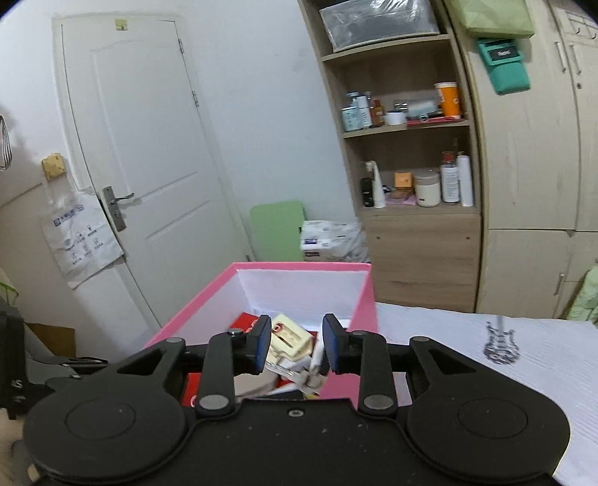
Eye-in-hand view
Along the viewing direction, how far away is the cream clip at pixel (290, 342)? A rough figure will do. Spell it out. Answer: thirty centimetres
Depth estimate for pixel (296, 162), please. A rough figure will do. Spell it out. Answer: one hundred forty centimetres
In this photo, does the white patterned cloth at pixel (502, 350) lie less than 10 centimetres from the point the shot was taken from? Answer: nope
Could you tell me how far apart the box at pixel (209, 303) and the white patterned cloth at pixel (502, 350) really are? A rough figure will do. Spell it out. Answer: thirty-eight centimetres
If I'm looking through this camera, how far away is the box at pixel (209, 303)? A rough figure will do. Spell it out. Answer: thirty-six centimetres
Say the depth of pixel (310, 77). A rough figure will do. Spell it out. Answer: one hundred twelve centimetres
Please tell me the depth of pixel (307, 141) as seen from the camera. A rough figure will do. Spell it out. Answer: one hundred thirty-one centimetres
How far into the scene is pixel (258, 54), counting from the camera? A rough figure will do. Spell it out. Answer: one hundred thirteen centimetres
